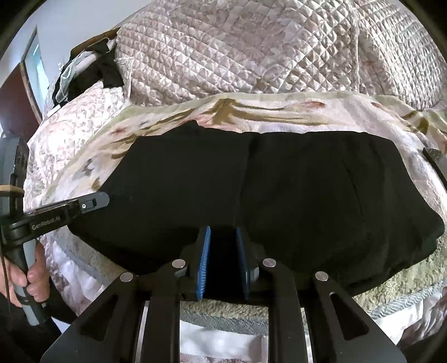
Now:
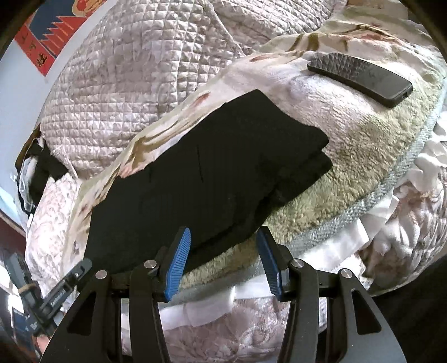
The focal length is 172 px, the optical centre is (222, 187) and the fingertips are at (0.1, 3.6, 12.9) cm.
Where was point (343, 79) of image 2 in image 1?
[445, 181]
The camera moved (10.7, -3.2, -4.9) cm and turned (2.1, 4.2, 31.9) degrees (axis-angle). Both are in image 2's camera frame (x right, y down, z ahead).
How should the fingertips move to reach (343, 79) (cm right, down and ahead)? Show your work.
In image 1: (445, 181)
Lens distortion: too large to triangulate
Depth by eye ≈ 13.9 cm
Right of the camera ≈ 14.7 cm
Down from the camera ≈ -13.2 cm
From the fingertips = (right, down, depth) - fingertips = (14.7, -13.2, 13.9) - (0.1, 3.6, 12.9) = (14.6, -16.8, 1.0) cm
Between the fingers? no
